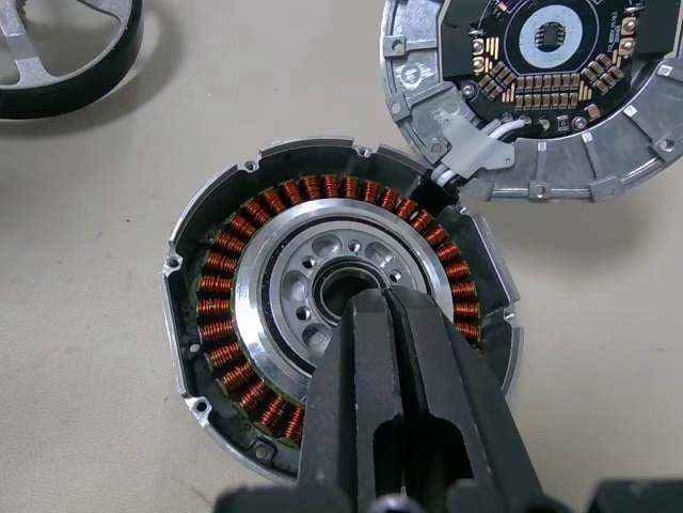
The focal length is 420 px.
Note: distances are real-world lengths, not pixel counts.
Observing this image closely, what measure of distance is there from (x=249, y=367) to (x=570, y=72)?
0.386 feet

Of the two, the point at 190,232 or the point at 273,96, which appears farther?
the point at 273,96

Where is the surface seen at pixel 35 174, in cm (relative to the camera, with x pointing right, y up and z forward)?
(-9.9, 2.5, 13.7)

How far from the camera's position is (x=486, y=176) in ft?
0.40

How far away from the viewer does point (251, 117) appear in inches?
6.48

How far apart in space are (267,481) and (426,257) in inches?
3.08

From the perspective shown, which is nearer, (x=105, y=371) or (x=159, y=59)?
(x=105, y=371)

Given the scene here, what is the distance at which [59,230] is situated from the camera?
0.432 feet

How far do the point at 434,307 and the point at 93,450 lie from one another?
3.92 inches

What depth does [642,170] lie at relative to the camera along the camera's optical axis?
111 millimetres

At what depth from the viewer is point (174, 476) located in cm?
11.4

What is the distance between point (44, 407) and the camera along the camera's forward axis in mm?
113

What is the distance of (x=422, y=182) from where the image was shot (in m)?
0.13

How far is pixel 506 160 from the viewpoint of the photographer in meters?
0.12

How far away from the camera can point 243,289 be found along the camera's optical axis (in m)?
0.11

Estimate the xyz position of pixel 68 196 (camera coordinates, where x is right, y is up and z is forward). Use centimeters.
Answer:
(-8.8, 1.8, 13.7)

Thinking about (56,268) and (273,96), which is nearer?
(56,268)

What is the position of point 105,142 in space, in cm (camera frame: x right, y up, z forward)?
(-8.1, 3.8, 14.7)

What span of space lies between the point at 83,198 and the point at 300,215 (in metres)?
0.07

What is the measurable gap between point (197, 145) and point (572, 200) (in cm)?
12.6

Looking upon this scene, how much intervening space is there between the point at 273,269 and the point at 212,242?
19 millimetres
